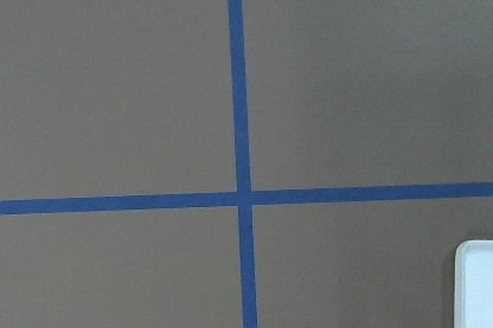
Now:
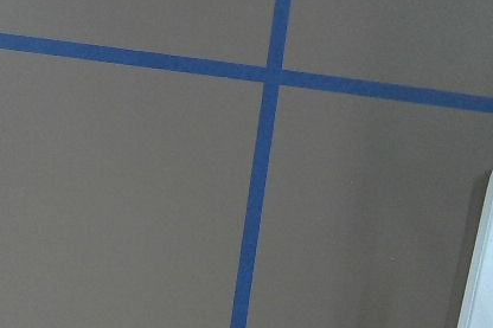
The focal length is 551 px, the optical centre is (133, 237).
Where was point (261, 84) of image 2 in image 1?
[235, 207]
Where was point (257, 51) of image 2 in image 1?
[226, 180]
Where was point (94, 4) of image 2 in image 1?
[72, 161]
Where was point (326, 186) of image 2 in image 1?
[311, 289]
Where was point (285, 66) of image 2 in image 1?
[253, 189]
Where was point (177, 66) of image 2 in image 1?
[157, 204]
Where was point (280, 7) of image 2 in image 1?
[240, 136]
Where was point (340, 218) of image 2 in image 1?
[329, 315]
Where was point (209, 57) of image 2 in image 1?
[184, 191]
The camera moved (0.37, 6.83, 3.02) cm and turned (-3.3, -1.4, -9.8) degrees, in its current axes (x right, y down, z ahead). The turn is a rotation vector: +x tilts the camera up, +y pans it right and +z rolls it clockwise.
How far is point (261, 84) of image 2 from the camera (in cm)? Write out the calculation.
Same point in image 1: (235, 207)
Lens distortion: small
Corrected for the turn = (235, 207) rotated by (3.3, 1.4, 9.8) degrees = (256, 194)
Disparity in y = 194 − 84 = 110 px
Pixels from centre = 194 − 237 = -43 px
Depth = (focal length × move down − pixels from centre × move ahead) ÷ disparity = (551 × 6.83 − (-43) × 3.02) ÷ 110 = (3763.33 − (-129.86)) ÷ 110 = 3893.19 ÷ 110 = 35.4 cm
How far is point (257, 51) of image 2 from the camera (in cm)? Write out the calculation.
Same point in image 1: (226, 180)
Lens distortion: small
Corrected for the turn = (226, 180) rotated by (3.3, 1.4, 9.8) degrees = (252, 166)
Disparity in y = 166 − 51 = 115 px
Pixels from centre = 166 − 237 = -71 px
Depth = (focal length × move down − pixels from centre × move ahead) ÷ disparity = (551 × 6.83 − (-71) × 3.02) ÷ 115 = (3763.33 − (-214.42)) ÷ 115 = 3977.75 ÷ 115 = 34.6 cm
